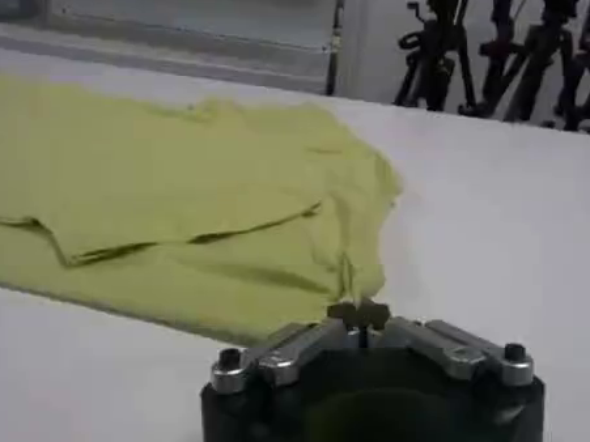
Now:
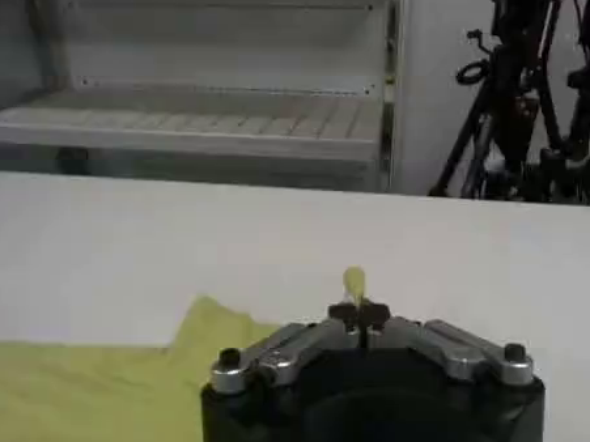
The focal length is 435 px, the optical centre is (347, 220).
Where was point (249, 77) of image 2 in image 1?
[219, 24]
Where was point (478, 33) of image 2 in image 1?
[416, 4]
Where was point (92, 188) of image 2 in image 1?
[102, 70]
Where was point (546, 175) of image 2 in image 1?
hidden
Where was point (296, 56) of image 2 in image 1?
[263, 10]
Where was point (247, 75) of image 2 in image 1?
[218, 22]
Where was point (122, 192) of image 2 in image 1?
[126, 75]
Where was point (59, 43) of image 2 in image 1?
out of view
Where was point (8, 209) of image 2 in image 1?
[41, 74]
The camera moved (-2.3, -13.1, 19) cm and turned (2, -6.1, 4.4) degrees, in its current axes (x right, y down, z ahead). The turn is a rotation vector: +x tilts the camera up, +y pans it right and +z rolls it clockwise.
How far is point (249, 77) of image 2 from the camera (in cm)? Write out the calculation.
Same point in image 1: (219, 24)
Lens distortion: small
Without the rotation = (219, 24) rotated by (-2, 6.1, -4.4) degrees = (256, 55)
Disparity in y = 55 − 77 = -22 px
Pixels from centre = 55 − 220 = -165 px
Depth = (focal length × move down − pixels from centre × move ahead) ÷ disparity = (435 × (-13.1) − (-165) × 19) ÷ (-22) = (-5698.5 − (-3135)) ÷ (-22) = -2563.5 ÷ (-22) = 116.5 cm
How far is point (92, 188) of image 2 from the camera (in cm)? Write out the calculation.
Same point in image 1: (102, 70)
Lens distortion: small
Without the rotation = (102, 70) rotated by (-2, 6.1, -4.4) degrees = (153, 110)
Disparity in y = 110 − 188 = -78 px
Pixels from centre = 110 − 220 = -110 px
Depth = (focal length × move down − pixels from centre × move ahead) ÷ disparity = (435 × (-13.1) − (-110) × 19) ÷ (-78) = (-5698.5 − (-2090)) ÷ (-78) = -3608.5 ÷ (-78) = 46.3 cm
